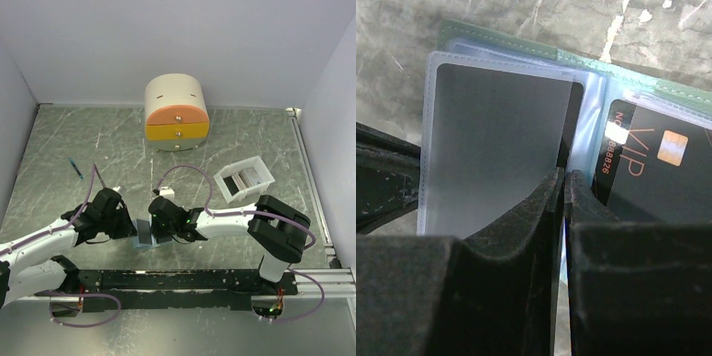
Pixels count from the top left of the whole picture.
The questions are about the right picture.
> Is the translucent pocket @ <494, 145> at a distance of less than 8 cm from the tips of the gripper fingers? Answer yes or no.
Yes.
> Tell me the gap between the fingertips and the black VIP credit card @ <692, 177>.
Around 4.9 cm.
